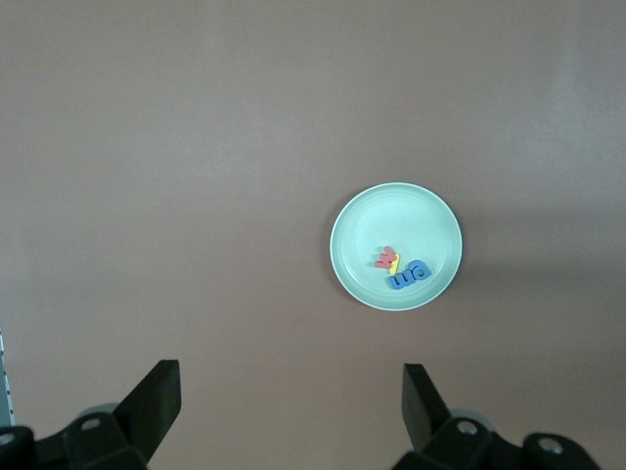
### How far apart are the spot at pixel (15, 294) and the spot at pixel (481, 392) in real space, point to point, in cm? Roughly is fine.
Around 84 cm

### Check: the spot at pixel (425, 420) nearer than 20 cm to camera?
Yep

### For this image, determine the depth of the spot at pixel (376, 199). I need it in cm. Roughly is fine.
Around 59 cm

